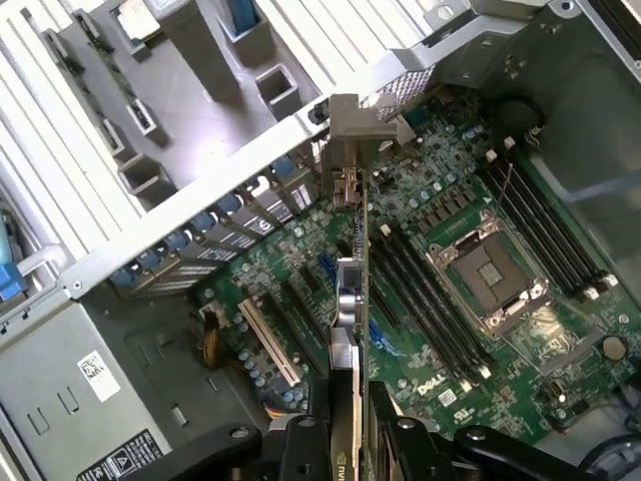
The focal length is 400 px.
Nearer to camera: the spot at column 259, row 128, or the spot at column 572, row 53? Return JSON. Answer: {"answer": "spot at column 572, row 53"}
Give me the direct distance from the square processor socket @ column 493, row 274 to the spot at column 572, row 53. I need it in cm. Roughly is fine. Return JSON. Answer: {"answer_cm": 18}
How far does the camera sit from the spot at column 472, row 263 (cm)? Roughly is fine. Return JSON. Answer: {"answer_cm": 35}
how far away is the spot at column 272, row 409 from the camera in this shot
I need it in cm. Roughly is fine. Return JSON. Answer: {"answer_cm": 32}
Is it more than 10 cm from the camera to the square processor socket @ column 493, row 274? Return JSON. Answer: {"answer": true}
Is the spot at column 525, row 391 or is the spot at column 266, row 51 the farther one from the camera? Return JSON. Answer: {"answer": "spot at column 266, row 51"}
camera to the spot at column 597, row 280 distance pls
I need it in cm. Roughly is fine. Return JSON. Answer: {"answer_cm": 33}
